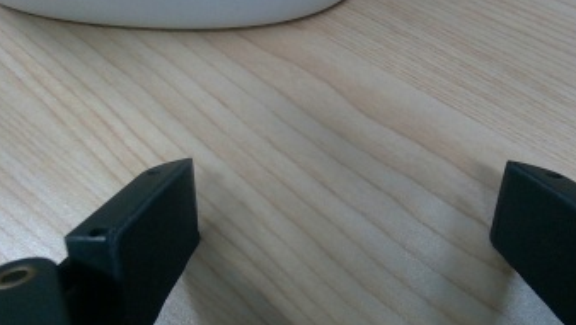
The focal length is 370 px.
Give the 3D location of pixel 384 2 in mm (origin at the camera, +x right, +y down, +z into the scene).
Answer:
(38, -64, 145)

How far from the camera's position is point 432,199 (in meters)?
0.106

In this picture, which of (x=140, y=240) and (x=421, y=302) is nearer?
(x=140, y=240)

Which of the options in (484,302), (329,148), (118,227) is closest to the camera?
(118,227)

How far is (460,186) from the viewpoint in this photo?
0.352 ft

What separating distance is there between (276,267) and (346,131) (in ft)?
0.157

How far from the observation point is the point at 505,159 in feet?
0.363

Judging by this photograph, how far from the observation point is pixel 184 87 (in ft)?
0.425

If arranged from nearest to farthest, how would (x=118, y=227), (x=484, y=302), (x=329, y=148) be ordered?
(x=118, y=227), (x=484, y=302), (x=329, y=148)

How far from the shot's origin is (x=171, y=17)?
13.2 centimetres

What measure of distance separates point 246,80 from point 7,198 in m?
0.080

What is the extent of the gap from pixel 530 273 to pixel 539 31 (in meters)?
0.104

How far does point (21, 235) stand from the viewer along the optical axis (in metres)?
0.108

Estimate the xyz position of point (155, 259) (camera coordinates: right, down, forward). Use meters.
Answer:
(-0.025, 0.019, 0.072)

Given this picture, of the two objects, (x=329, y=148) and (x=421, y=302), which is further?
(x=329, y=148)

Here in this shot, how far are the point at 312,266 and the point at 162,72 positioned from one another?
0.086 m

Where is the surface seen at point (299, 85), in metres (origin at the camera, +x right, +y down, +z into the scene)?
(0.004, -0.026, 0.128)

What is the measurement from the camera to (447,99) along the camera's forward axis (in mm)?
122

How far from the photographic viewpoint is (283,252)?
0.101 m

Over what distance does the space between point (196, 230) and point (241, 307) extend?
0.075ft

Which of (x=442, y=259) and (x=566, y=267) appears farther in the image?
(x=442, y=259)

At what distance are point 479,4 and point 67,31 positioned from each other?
0.160 meters

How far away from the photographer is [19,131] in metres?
0.124
